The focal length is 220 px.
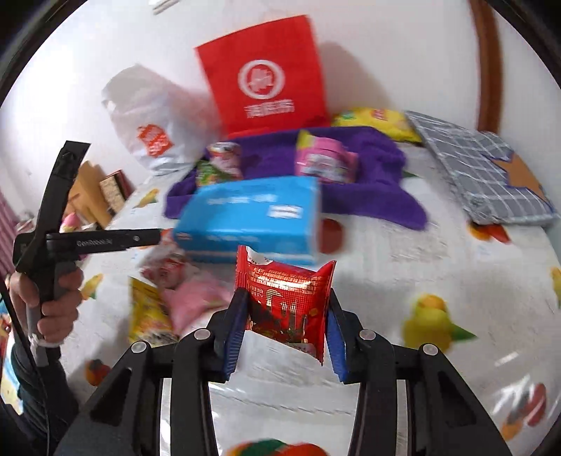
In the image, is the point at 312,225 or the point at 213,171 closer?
the point at 312,225

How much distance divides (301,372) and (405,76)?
0.598m

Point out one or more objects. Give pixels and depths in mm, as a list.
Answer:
- pink pack (196, 298): 183 mm
- blue tissue pack (249, 218): 198 mm
- red snack packet (286, 298): 101 mm

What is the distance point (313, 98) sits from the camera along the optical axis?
33.6cm

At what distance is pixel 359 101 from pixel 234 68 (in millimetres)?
299

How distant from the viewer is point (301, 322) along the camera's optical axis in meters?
0.100

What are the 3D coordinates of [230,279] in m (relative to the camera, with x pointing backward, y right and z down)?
(-0.227, -0.059, 0.044)

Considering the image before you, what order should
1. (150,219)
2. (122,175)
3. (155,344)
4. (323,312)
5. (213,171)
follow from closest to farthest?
(323,312), (155,344), (213,171), (150,219), (122,175)

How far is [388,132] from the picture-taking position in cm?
35.4

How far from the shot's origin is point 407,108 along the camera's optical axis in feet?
1.321

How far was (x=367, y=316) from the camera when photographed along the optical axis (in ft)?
0.556

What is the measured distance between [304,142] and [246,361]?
271 millimetres

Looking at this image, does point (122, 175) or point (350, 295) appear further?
point (122, 175)

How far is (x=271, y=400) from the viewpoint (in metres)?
0.134

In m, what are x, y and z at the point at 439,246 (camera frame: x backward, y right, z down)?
(-0.195, 0.172, 0.008)

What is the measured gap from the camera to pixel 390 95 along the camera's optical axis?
392mm

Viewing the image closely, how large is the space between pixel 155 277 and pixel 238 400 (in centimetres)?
15.8

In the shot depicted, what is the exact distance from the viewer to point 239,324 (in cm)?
8.8
